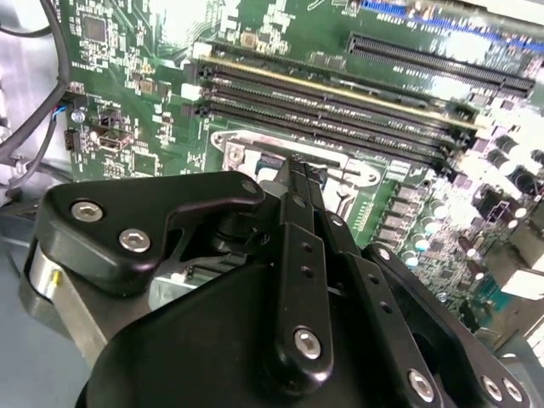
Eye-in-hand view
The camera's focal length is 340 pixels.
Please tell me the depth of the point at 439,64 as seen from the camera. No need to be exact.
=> Close to 0.16 metres.
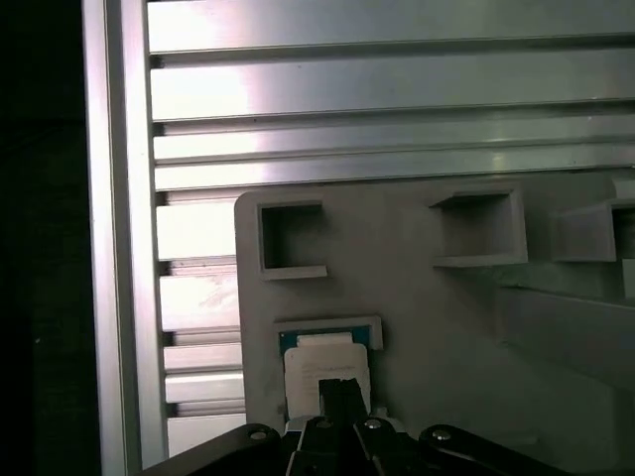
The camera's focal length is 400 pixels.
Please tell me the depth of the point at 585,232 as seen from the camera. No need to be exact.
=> Close to 0.20 metres.
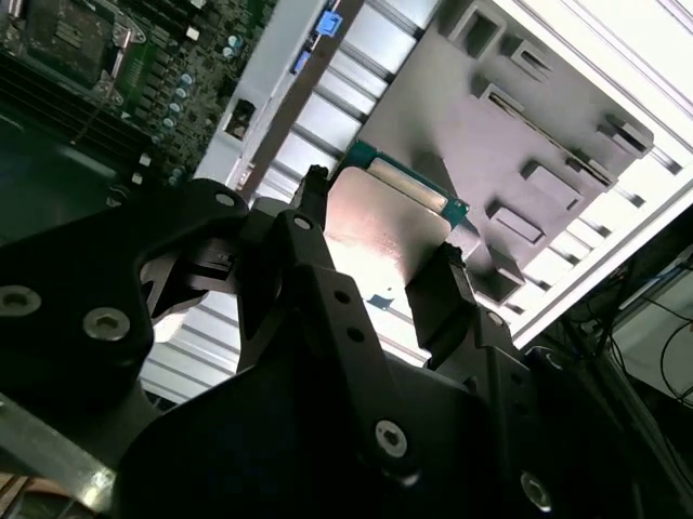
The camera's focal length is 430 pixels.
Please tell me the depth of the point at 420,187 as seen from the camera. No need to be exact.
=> Close to 0.14 metres.
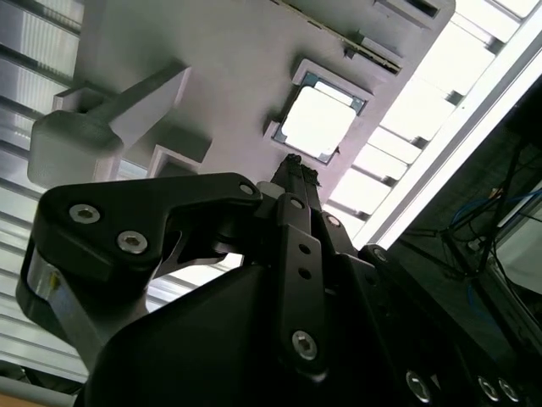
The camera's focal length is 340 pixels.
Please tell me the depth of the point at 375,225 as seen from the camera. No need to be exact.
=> Close to 0.31 metres.
